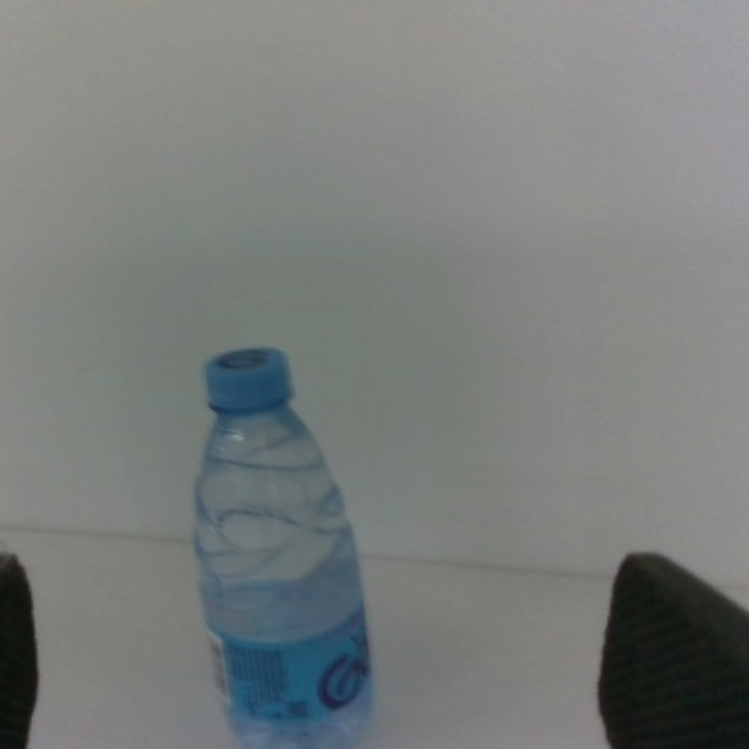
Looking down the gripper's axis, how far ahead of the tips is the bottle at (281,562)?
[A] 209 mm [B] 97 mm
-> [A]
